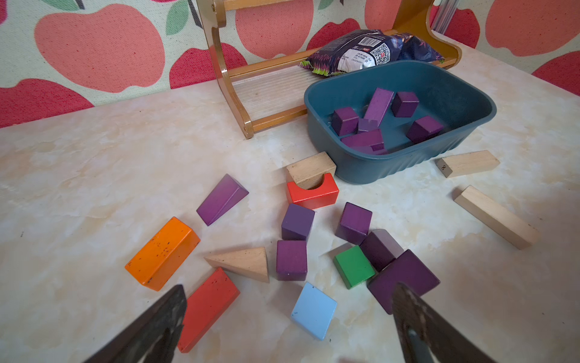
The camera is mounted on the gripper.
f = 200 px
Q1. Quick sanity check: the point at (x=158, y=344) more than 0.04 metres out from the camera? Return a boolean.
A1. True

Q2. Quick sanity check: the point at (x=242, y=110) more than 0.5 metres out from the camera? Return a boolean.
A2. False

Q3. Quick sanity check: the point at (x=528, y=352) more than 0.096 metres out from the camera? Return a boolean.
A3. True

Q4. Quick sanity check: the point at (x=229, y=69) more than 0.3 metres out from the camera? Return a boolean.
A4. True

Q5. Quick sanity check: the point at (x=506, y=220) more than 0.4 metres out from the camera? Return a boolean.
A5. False

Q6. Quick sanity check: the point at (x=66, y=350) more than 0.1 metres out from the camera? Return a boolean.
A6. True

